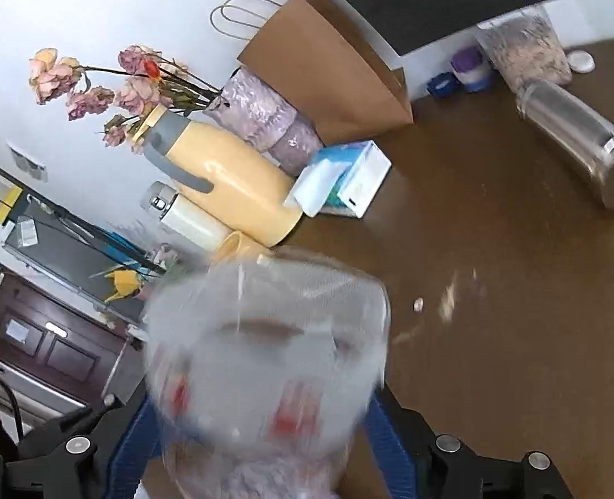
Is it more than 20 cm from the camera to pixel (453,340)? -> yes
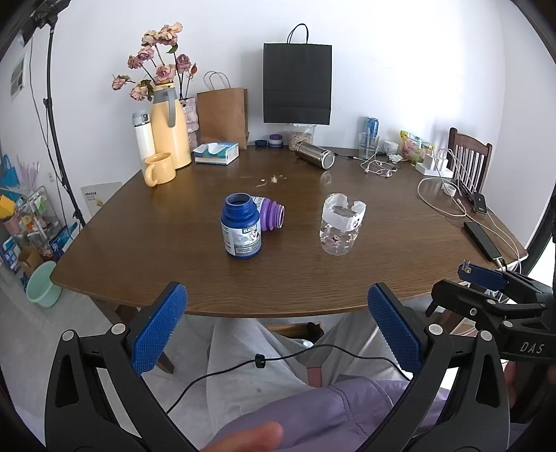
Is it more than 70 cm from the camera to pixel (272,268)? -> no
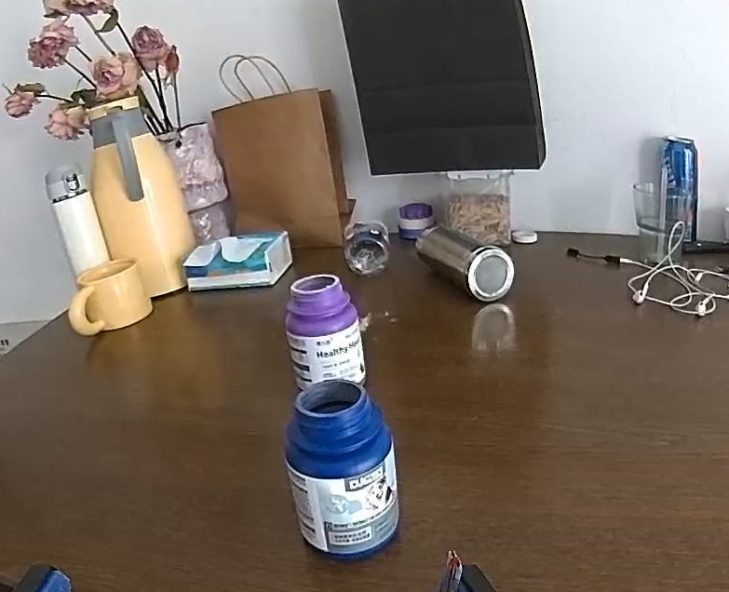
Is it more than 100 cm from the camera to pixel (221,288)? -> no
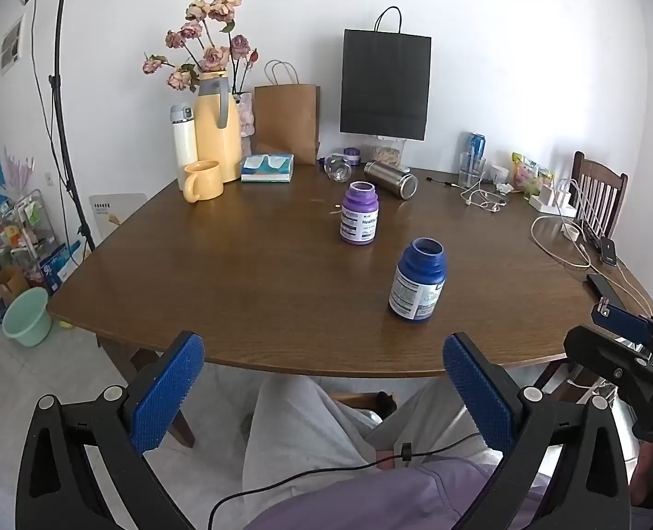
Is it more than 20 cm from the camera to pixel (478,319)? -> yes
